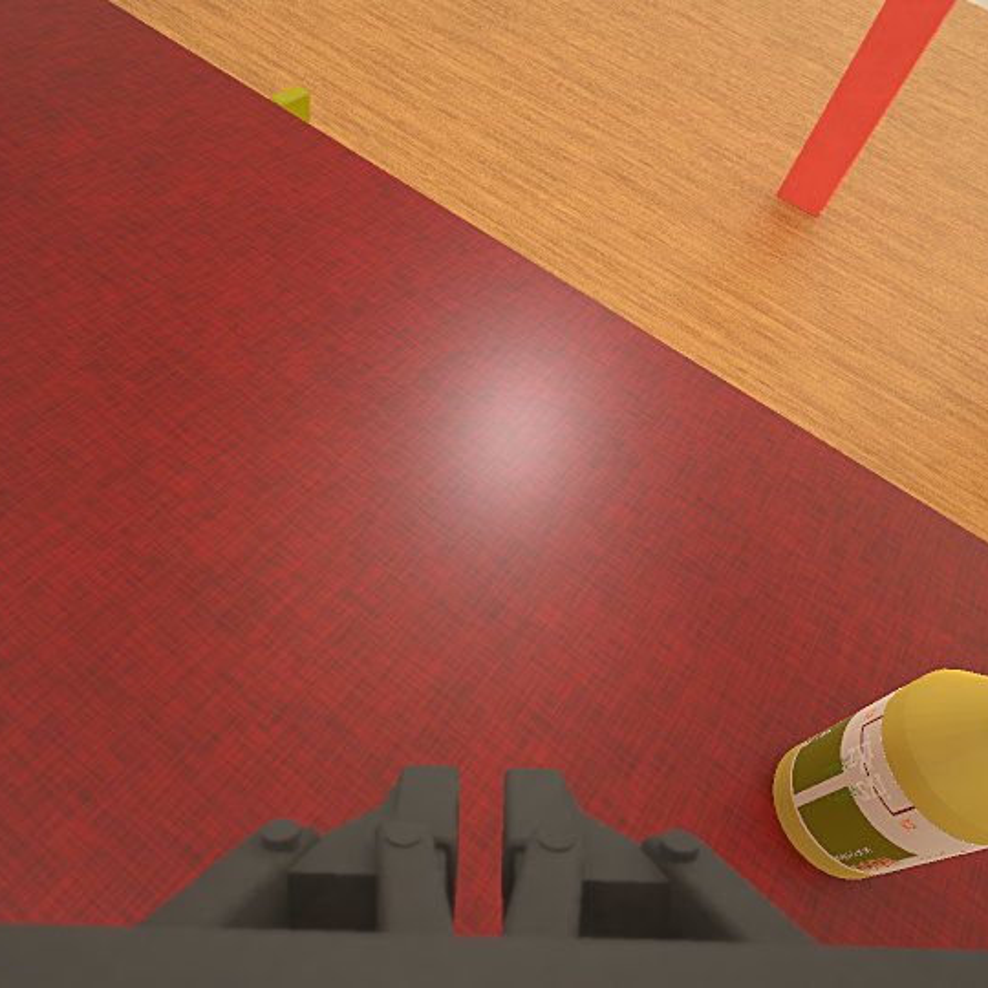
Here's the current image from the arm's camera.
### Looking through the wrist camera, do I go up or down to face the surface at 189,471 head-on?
up

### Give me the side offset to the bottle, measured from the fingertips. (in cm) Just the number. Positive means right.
15.0

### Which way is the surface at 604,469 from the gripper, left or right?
right

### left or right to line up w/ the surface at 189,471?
left

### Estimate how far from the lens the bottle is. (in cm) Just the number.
25.1

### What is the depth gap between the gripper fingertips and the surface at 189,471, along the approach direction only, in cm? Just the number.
26.6

